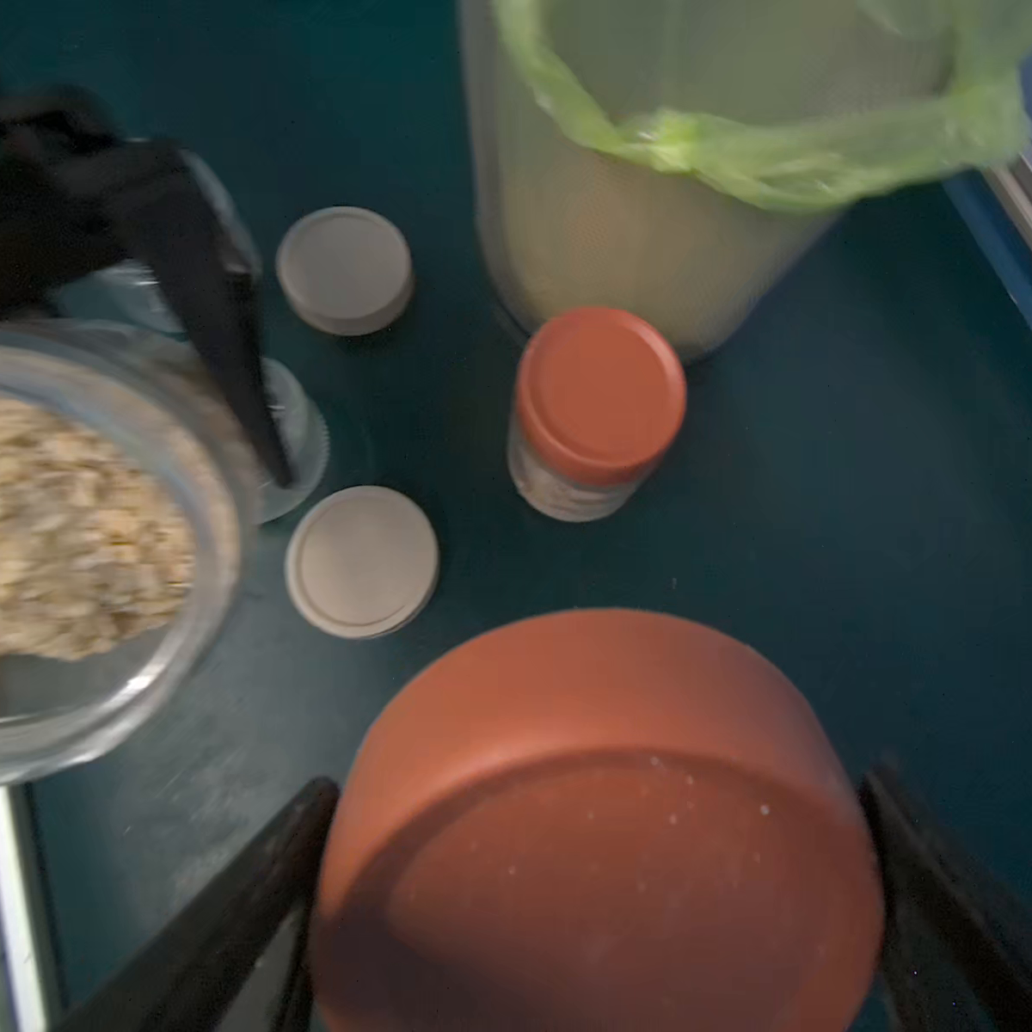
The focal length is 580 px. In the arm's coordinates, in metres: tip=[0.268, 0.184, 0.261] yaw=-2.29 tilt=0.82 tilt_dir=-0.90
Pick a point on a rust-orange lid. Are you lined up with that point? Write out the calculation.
Rust-orange lid: pixel (597, 858)
Spot straight below the gripper: (585, 813)
Gap right in the image ≈ -0.004 m
Gap up in the image ≈ 0.000 m
Image right, in the arm's axes = (cos(yaw), sin(yaw)) = (cos(-2.29), sin(-2.29)) = (-0.659, -0.752)
Image up, in the arm's axes = (-sin(yaw), cos(yaw)) = (0.752, -0.659)
Move = gap right × image right + gap up × image up = -0.004 × (-0.659, -0.752) + 0.000 × (0.752, -0.659) = (0.003, 0.003) m
Target = tip + move = (0.268, 0.184) + (0.003, 0.003) = (0.271, 0.187) m
Length of the move = √(0.003² + 0.003²) = 0.004 m
Lined up (within 0.02 m)? 0.004 < 0.02, so yes
